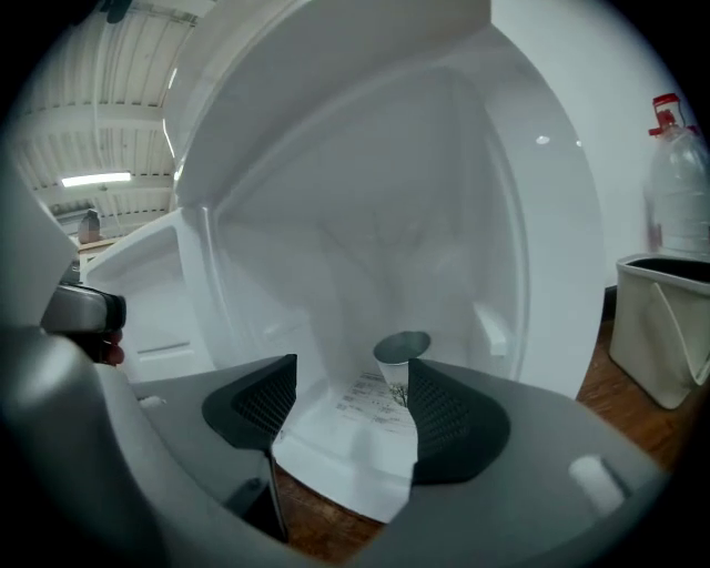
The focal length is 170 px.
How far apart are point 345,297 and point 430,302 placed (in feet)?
0.456

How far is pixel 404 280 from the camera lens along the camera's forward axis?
23.8cm

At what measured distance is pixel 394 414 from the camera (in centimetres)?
19.2

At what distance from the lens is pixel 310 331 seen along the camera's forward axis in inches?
9.77

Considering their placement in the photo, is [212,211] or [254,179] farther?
[212,211]

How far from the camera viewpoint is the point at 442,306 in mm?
219

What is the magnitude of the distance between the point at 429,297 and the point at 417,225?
4.03 inches

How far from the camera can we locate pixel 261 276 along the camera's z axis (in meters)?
0.202

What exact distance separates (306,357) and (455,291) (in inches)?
9.30

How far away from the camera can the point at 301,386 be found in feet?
0.735

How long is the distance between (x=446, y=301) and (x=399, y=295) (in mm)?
68

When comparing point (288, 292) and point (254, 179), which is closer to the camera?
point (254, 179)

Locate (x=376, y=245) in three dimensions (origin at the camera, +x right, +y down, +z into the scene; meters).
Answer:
(0.034, -0.053, 0.247)

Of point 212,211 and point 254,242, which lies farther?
point 254,242

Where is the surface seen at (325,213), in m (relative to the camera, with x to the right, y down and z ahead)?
(-0.046, -0.109, 0.258)

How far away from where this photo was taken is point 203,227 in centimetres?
15.5

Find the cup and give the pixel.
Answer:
(401, 353)

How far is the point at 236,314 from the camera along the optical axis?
0.173 meters
